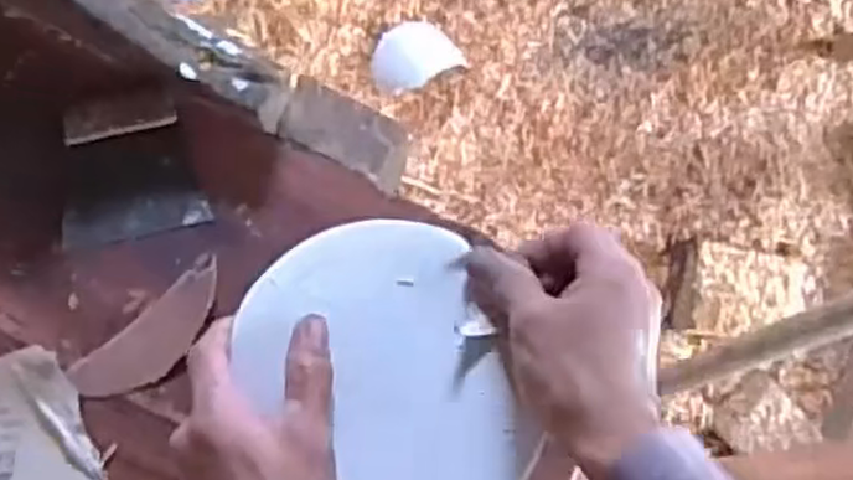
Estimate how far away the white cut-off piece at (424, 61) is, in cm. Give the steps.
Edge pixels: (372, 80), (454, 42)
Actual size ≈ 14.4 cm
Apparent size = sqrt((454 - 372)^2 + (80 - 42)^2) = 90 px
Focal length ≈ 960 px
Distance = focal length * actual size / apparent size = 960 * 14.4 / 90 = 153.6 cm
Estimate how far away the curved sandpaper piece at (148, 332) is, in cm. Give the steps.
Edge pixels: (72, 383), (217, 264)
Actual size ≈ 13.3 cm
Apparent size = sqrt((217 - 72)^2 + (383 - 264)^2) = 188 px
Distance = focal length * actual size / apparent size = 960 * 13.3 / 188 = 67.9 cm
